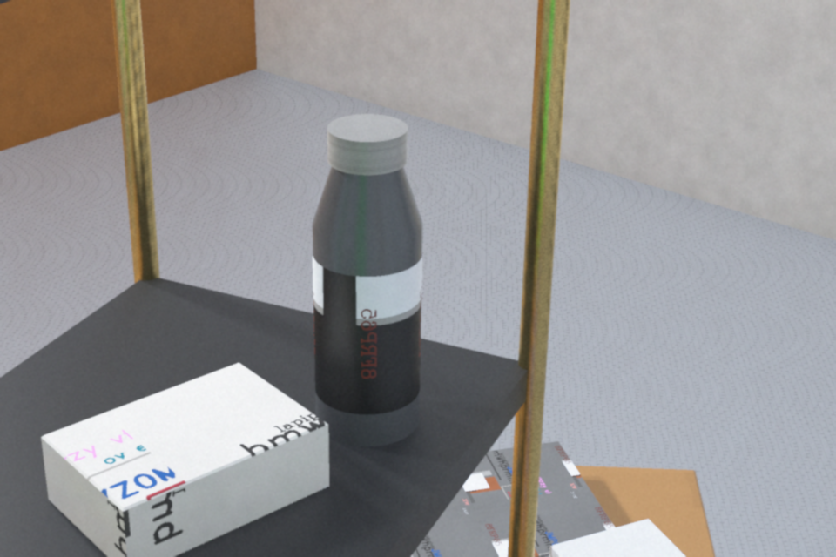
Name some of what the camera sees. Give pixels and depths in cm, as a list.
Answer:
- bottle (367,285): 52.9 cm

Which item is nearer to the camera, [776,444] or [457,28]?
[776,444]

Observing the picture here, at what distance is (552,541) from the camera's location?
2.949ft

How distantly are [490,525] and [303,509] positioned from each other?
0.408m

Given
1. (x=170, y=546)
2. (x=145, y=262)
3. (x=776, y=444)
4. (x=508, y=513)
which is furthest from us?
(x=776, y=444)

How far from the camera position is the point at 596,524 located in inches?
36.08

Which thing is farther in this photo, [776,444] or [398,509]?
[776,444]

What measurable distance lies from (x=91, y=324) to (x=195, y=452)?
0.168 metres

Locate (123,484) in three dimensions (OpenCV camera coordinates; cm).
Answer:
(-10.2, 7.1, 48.5)

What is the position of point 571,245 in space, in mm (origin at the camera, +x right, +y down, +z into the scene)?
(334, -71, 3052)

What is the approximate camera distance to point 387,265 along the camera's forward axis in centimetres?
52.7

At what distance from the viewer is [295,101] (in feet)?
12.697

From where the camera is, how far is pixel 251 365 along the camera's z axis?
24.33 inches

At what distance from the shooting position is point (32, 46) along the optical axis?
3.480 m

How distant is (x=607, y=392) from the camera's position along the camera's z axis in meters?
2.498

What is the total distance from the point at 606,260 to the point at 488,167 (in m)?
0.569

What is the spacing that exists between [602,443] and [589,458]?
0.169 ft

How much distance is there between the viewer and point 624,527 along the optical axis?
0.848 meters
